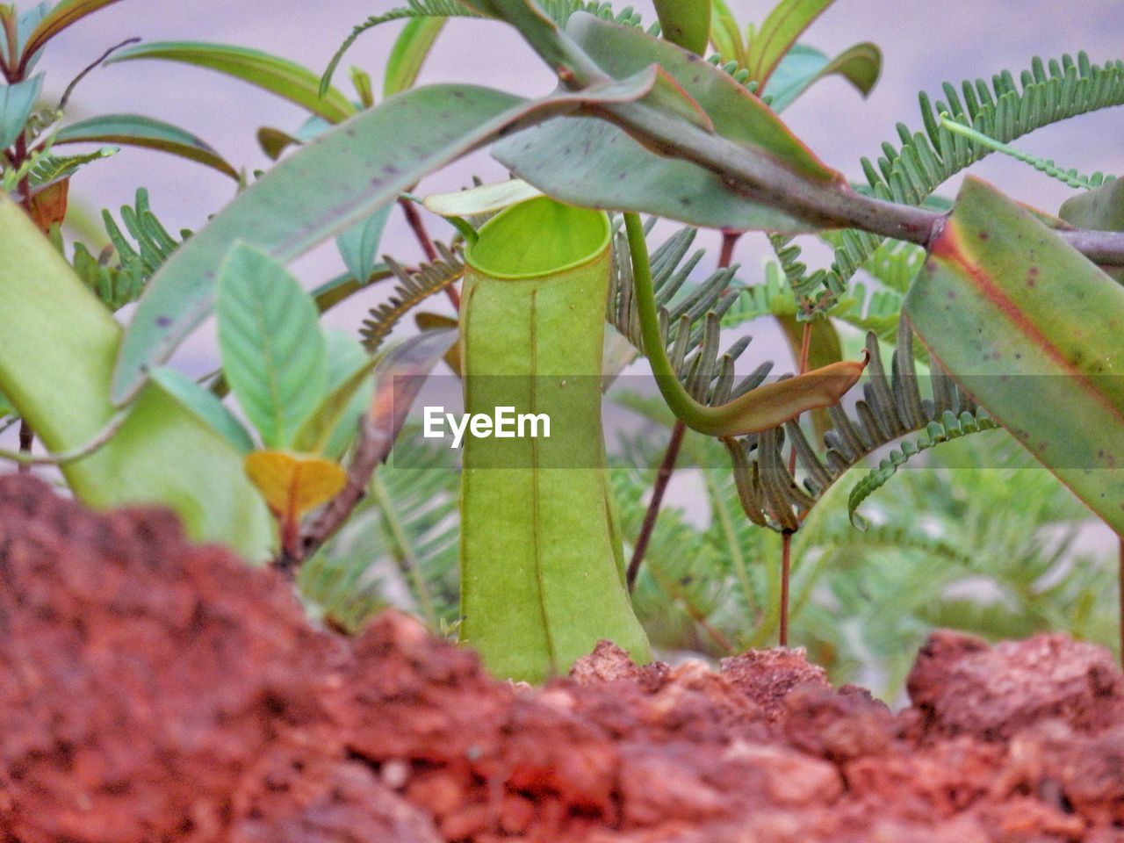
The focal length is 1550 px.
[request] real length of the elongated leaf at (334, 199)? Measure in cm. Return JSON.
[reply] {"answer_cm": 13.3}
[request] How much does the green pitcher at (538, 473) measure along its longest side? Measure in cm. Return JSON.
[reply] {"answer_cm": 13.4}
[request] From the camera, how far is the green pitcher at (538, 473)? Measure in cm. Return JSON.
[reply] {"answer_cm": 43.1}
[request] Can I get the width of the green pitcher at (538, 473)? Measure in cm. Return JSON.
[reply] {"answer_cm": 3.9}
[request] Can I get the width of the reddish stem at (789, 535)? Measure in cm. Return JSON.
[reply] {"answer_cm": 0.3}
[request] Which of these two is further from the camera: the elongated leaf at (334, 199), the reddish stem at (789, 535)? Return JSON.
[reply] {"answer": "reddish stem"}
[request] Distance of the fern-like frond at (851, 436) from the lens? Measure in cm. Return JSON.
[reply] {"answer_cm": 47.6}
